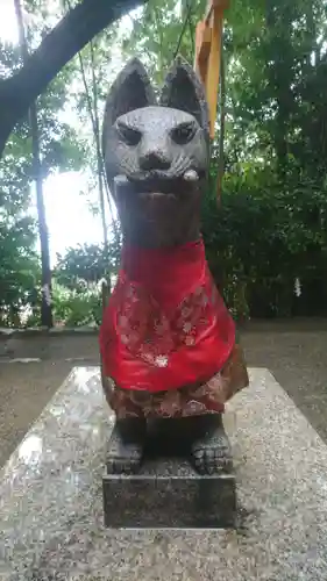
Question: What's the biggest dimension of the stone fox statue?
Answer: The real-world length of the stone fox statue comes to approximately 0.7 metres.

Question: Does a 0.09 metres opening suffice to grasp the red bib across its width? Yes or no?
Answer: no

Question: Camera distance of the red bib?
Answer: The distance between the lens and the red bib is 1.5 metres.

Question: So how far away from us is the stone fox statue in this picture?
Answer: The image puts the stone fox statue at a depth of 1.5 metres.

